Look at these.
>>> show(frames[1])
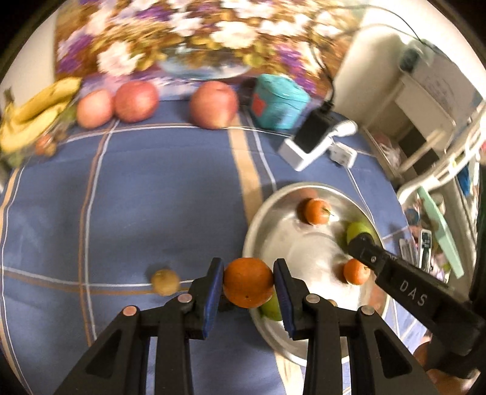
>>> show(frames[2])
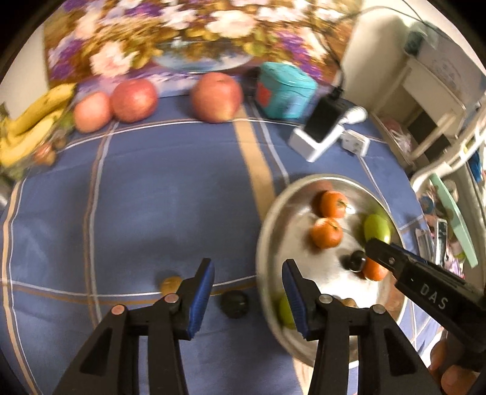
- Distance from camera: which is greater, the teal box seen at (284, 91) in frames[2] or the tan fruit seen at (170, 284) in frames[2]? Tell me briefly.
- The farther one is the teal box.
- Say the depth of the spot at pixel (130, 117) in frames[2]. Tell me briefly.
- It's roughly 209 mm from the lens.
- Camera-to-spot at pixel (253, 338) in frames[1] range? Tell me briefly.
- Maybe 163 mm.
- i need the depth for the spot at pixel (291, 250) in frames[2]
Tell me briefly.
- It's 198 mm away.
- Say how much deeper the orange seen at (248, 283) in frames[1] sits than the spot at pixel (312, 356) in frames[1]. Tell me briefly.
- Just about 60 mm.
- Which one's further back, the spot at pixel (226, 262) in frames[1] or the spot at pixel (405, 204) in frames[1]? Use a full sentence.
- The spot at pixel (405, 204) in frames[1] is the farther one.
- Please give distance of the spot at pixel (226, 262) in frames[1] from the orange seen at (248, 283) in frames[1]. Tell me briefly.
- I get 88 mm.
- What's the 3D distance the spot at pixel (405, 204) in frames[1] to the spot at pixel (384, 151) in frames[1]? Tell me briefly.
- roughly 179 mm
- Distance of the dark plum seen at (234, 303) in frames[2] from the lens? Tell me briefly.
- About 147 mm.
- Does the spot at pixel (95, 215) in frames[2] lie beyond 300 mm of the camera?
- nope
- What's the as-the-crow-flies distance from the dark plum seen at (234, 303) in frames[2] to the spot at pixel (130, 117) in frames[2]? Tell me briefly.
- About 279 mm.
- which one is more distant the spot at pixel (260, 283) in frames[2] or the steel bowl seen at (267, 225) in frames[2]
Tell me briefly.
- It's the steel bowl seen at (267, 225) in frames[2].
